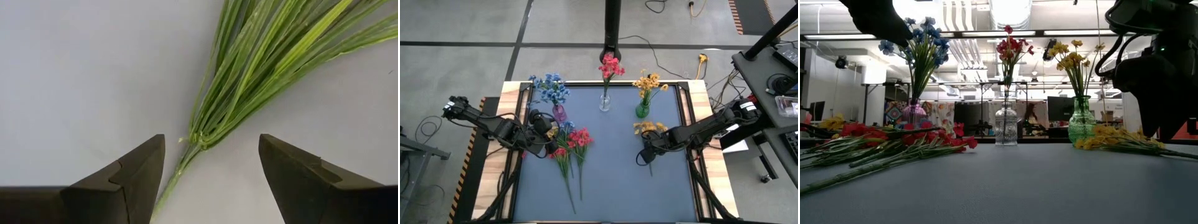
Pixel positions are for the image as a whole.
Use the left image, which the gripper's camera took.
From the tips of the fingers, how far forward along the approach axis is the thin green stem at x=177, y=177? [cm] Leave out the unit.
2.7

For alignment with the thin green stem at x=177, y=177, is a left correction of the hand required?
Yes.

